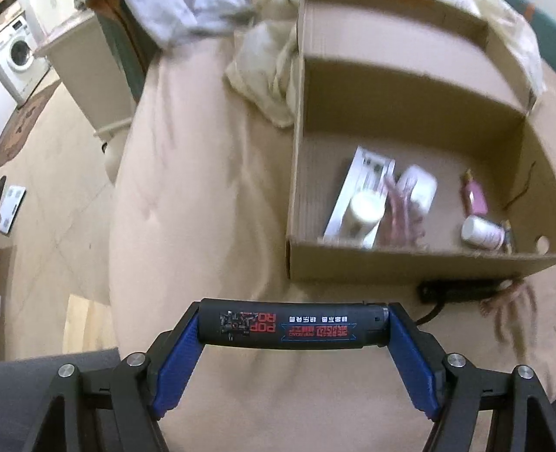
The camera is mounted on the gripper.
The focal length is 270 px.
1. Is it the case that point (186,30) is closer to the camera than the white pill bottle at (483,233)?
No
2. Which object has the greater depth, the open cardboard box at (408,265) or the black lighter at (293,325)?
The open cardboard box
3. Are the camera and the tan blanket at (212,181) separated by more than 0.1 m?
Yes
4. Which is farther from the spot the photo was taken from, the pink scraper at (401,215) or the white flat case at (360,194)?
The pink scraper
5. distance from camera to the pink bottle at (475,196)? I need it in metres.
Approximately 0.245 m
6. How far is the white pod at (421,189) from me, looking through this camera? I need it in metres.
Approximately 0.242 m
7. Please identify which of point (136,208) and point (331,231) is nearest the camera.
Point (331,231)
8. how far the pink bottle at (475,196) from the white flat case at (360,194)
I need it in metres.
Approximately 0.176 m
